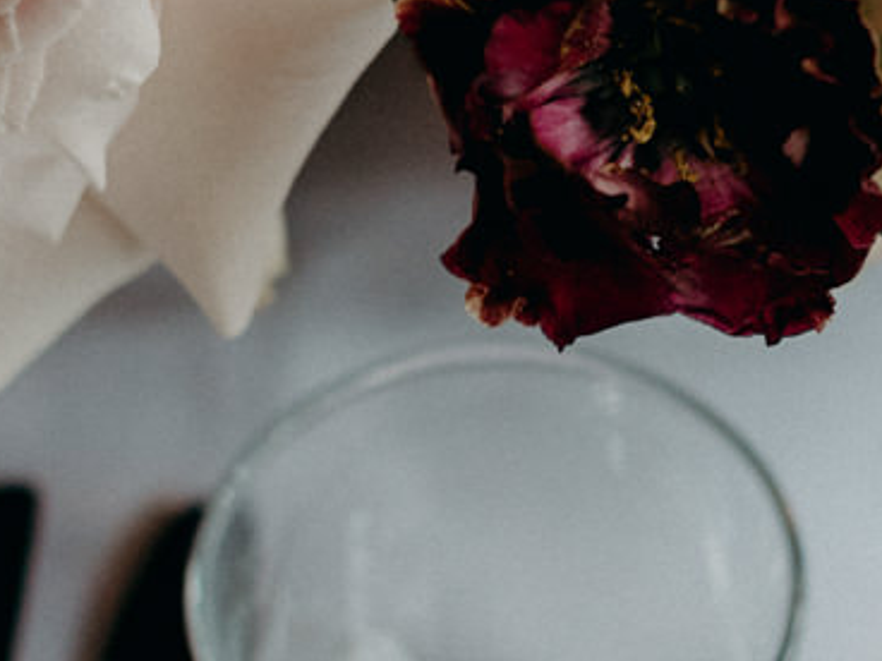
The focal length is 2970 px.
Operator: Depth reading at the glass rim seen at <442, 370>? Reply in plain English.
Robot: Close to 0.43 meters.
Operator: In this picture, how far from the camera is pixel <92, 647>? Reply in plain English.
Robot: The camera is 0.45 meters from pixel <92, 647>.
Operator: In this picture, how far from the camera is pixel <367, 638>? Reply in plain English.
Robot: Roughly 0.45 meters.
